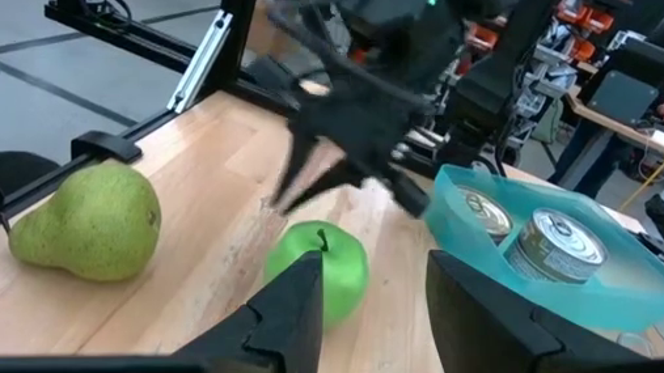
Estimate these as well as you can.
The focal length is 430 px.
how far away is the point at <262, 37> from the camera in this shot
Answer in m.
3.156 m.

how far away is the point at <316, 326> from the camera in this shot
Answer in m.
0.087 m.

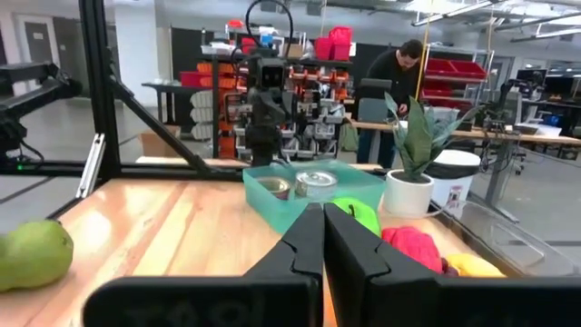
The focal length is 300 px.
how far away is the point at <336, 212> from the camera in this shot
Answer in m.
0.095 m.

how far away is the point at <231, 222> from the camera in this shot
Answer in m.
0.542 m.

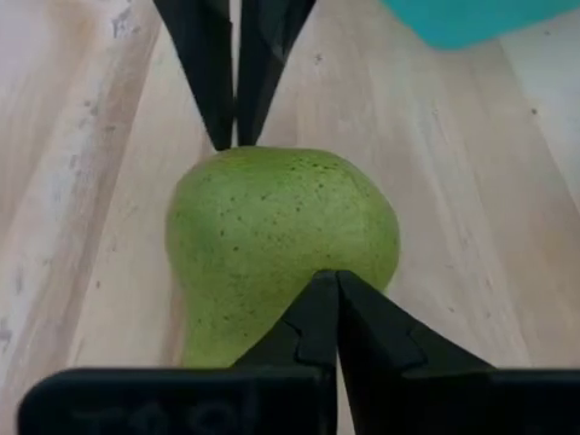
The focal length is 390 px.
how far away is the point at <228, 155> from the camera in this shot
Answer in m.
0.132 m.

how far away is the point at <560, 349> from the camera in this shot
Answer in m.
0.156 m.

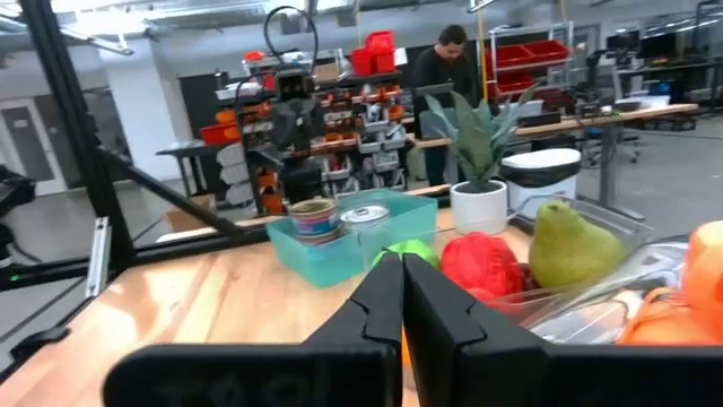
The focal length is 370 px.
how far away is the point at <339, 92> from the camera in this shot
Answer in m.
2.275 m.

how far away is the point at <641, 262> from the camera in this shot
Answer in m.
0.316 m.

